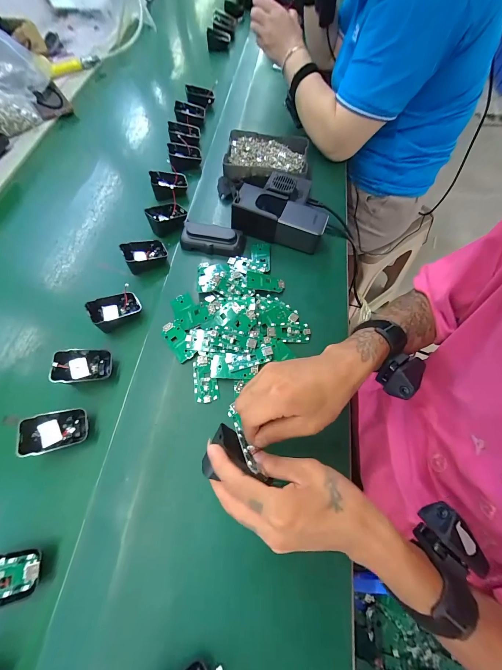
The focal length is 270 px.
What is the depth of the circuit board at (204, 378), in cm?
37.2
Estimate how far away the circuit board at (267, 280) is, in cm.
43.2
